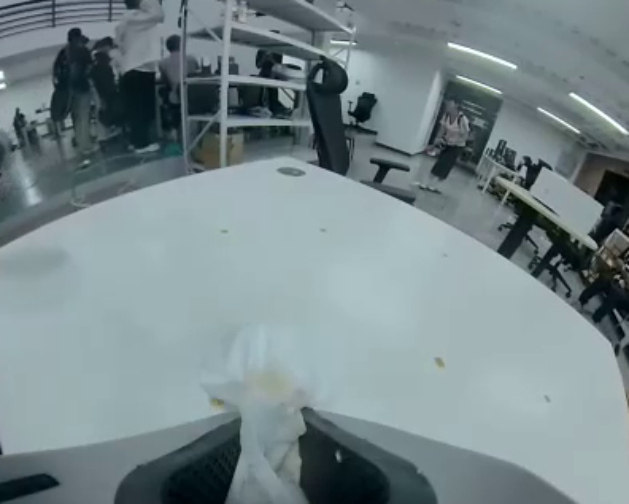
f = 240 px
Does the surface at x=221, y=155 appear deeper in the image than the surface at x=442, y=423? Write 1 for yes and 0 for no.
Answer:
1
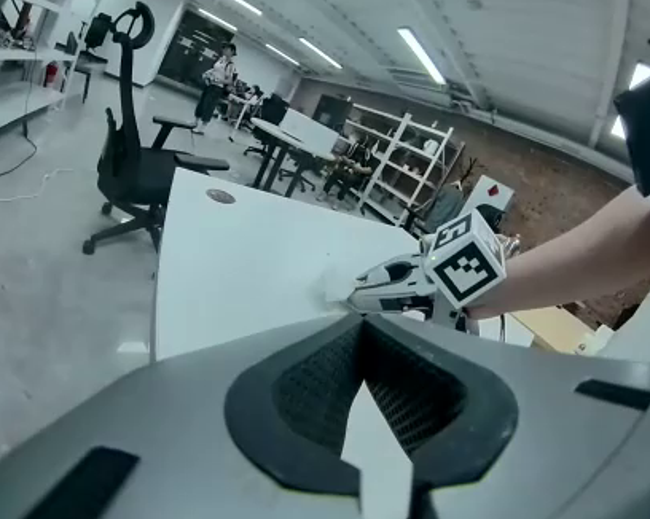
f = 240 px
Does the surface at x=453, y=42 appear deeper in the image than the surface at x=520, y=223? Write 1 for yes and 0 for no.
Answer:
0
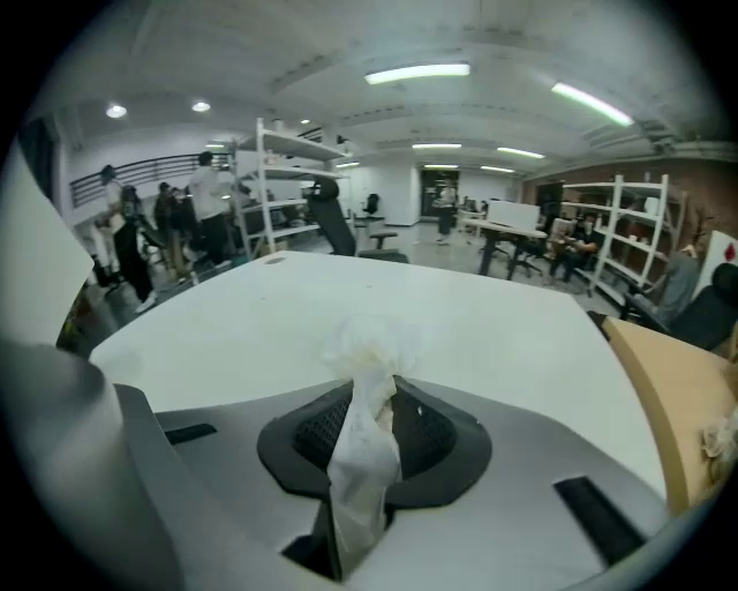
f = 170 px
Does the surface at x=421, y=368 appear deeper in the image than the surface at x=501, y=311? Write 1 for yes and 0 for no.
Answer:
0
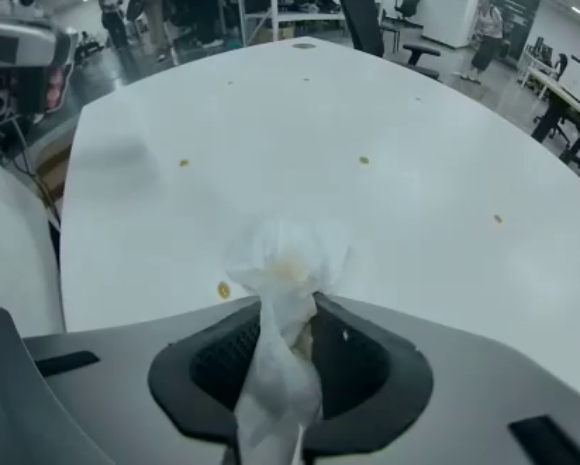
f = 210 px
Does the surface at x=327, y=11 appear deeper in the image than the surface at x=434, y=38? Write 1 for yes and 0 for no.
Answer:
0
